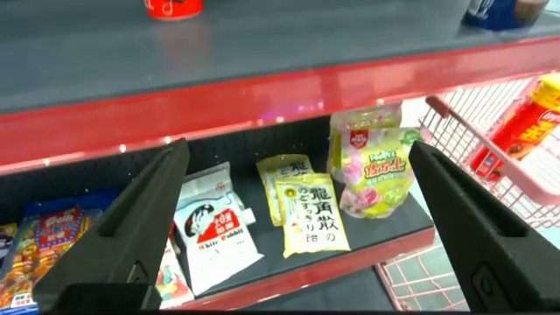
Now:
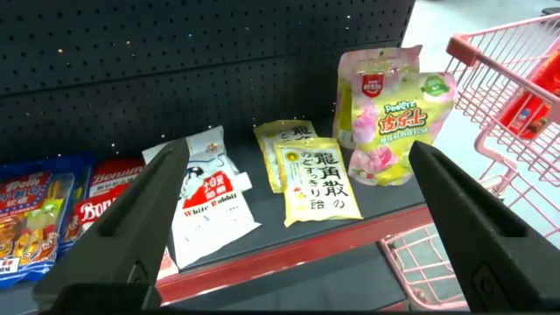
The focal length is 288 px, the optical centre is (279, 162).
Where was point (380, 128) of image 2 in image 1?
[365, 173]
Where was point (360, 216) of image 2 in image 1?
[349, 248]
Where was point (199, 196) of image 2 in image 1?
[210, 231]
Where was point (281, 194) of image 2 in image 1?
[281, 227]
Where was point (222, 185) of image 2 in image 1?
[230, 221]
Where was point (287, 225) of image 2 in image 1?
[286, 256]
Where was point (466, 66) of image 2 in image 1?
[441, 118]
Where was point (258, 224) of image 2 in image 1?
[261, 255]
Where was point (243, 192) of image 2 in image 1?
[248, 226]
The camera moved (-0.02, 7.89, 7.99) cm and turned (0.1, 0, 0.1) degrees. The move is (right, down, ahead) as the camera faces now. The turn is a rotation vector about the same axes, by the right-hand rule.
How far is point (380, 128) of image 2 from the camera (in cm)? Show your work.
Match in image 1: (365, 173)
Lens distortion: small
Without the rotation = (365, 173) rotated by (-0.1, 0, -0.1) degrees = (365, 173)
Disparity in y = 173 − 128 = 45 px
Pixels from centre = 173 − 162 = 11 px
Depth = (focal length × move down − pixels from centre × move ahead) / disparity = (288 × 7.89 − 11 × 7.99) / 45 = (2272.32 − 87.89) / 45 = 2184.43 / 45 = 48.5 cm
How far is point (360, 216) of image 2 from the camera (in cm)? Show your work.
Match in image 1: (349, 248)
Lens distortion: small
Without the rotation = (349, 248) rotated by (-0.1, 0, -0.1) degrees = (349, 248)
Disparity in y = 248 − 216 = 32 px
Pixels from centre = 248 − 162 = 86 px
Depth = (focal length × move down − pixels from centre × move ahead) / disparity = (288 × 7.89 − 86 × 7.99) / 32 = (2272.32 − 687.14) / 32 = 1585.18 / 32 = 49.5 cm
